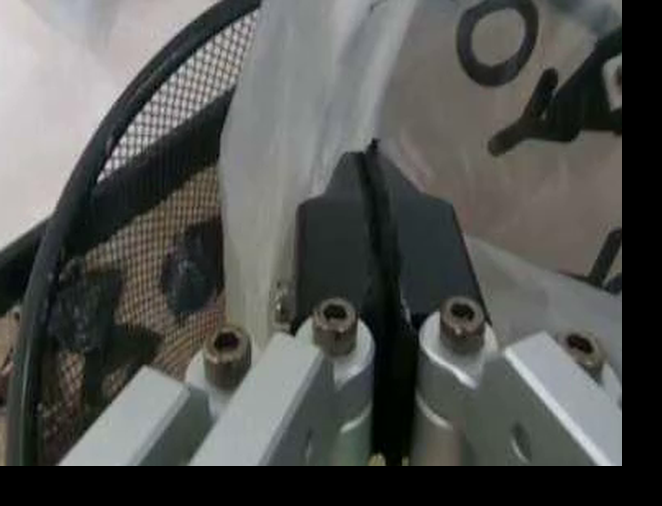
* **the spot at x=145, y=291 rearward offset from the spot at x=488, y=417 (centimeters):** 39.5
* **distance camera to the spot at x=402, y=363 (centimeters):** 9.7
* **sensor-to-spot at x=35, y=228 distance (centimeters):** 46.0
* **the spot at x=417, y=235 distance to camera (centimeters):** 11.0
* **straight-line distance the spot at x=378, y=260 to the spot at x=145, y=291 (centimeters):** 40.3
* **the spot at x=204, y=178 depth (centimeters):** 51.4
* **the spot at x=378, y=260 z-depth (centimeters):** 11.0
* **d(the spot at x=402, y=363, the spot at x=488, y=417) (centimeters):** 1.8
